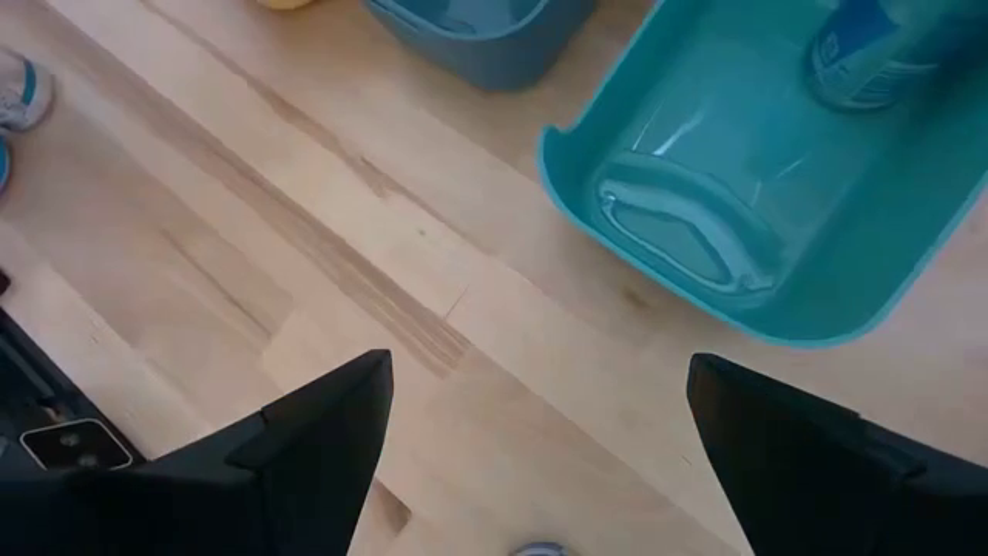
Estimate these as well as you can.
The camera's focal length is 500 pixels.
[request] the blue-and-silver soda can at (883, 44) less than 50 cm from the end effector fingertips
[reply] yes
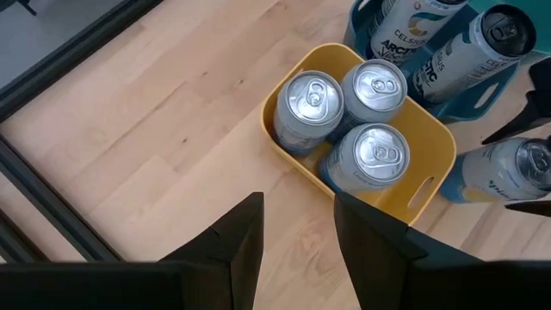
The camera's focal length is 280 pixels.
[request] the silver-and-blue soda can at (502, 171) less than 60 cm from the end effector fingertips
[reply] yes
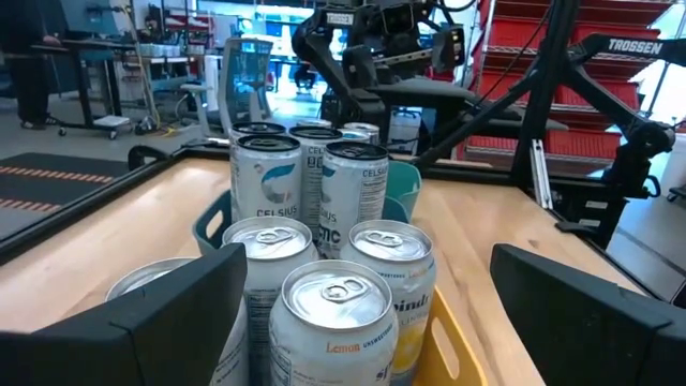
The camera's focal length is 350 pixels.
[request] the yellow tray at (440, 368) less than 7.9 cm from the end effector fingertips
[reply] no
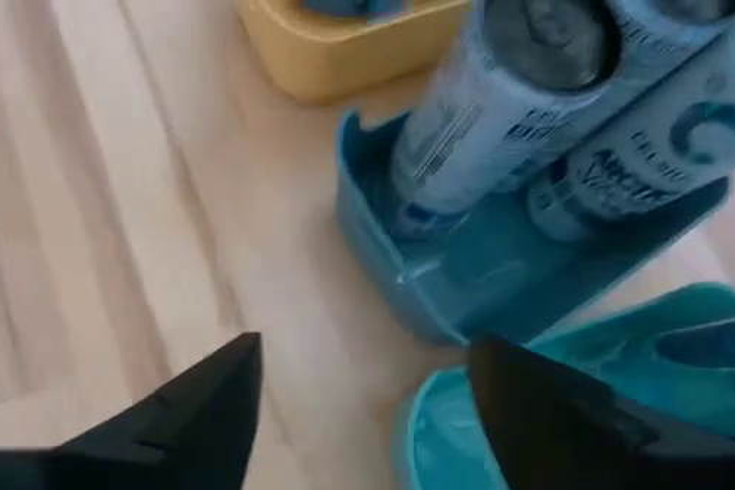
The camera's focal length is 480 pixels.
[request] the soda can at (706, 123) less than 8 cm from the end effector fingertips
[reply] no
